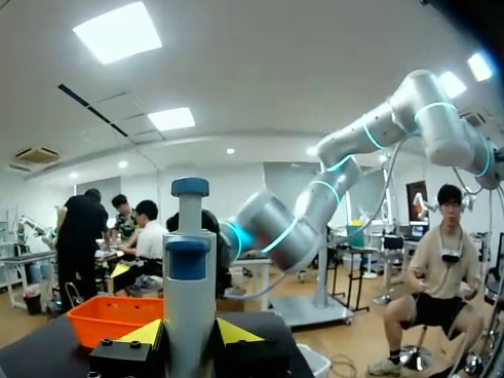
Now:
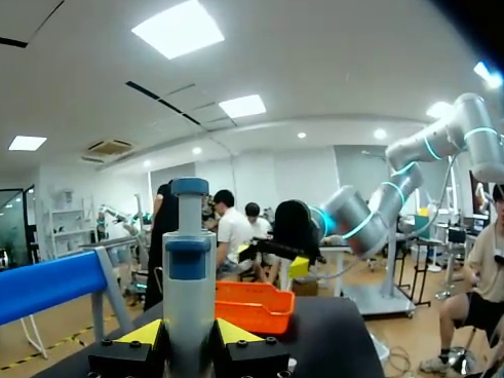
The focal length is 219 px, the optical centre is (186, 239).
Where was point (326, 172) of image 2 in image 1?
[254, 187]
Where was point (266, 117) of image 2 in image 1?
[194, 131]
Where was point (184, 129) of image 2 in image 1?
[111, 141]
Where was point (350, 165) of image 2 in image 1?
[279, 181]
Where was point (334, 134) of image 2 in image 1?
[264, 150]
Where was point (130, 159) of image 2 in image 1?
[57, 170]
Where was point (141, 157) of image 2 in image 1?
[67, 168]
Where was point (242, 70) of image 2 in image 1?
[176, 80]
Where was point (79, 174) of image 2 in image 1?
[6, 182]
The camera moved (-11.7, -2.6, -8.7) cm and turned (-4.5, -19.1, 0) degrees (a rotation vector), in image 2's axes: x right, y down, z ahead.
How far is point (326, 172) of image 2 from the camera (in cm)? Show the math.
In image 1: (254, 187)
Lens distortion: too large to triangulate
Estimated depth ≈ 423.6 cm
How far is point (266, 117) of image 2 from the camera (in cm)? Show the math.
In image 1: (194, 131)
Lens distortion: too large to triangulate
Estimated depth ≈ 315.0 cm
